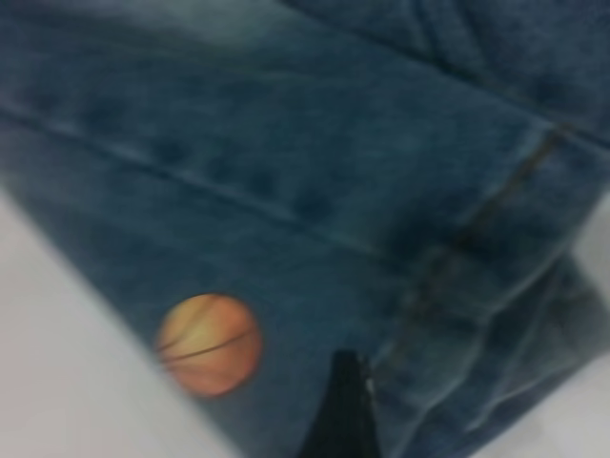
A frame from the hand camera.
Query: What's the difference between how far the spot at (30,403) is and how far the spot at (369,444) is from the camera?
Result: 11.4 centimeters
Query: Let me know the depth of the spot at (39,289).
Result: 20.5 centimeters
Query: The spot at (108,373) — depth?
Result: 20.2 centimeters
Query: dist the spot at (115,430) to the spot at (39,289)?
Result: 5.6 centimeters
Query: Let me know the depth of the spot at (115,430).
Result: 20.1 centimeters
